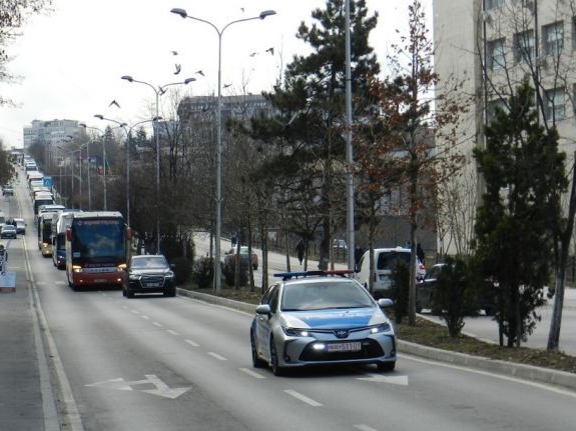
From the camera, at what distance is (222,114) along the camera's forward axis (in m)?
61.6

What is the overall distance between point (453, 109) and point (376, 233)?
5.60 meters

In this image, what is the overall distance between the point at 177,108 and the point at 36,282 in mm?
13056

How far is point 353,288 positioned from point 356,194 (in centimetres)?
2010

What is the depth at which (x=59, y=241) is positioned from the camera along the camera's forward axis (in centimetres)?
7835

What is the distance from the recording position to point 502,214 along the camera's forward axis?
18.3 metres

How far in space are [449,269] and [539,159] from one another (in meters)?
3.80

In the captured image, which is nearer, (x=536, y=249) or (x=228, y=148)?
(x=536, y=249)

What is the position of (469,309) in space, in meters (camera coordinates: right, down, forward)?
(3.25, 1.69, 20.89)

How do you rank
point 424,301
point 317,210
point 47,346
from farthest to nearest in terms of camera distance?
point 317,210 → point 424,301 → point 47,346

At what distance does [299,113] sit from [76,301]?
11693 mm

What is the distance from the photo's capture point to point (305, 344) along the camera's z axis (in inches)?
644

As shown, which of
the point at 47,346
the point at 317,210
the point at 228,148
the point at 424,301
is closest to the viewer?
the point at 47,346

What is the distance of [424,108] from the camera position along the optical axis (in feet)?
81.5

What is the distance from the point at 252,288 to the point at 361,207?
11.3 m

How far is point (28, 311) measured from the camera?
39.5 meters

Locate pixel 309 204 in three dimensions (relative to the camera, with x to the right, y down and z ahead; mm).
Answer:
(779, -408, 42991)

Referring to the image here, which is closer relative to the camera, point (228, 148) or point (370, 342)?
point (370, 342)

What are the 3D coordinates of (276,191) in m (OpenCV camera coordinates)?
(-0.42, -0.93, 44.69)

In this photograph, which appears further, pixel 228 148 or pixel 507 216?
pixel 228 148

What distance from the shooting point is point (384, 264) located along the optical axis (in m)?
36.4

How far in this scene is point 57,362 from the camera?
20.3 metres

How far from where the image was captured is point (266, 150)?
151ft
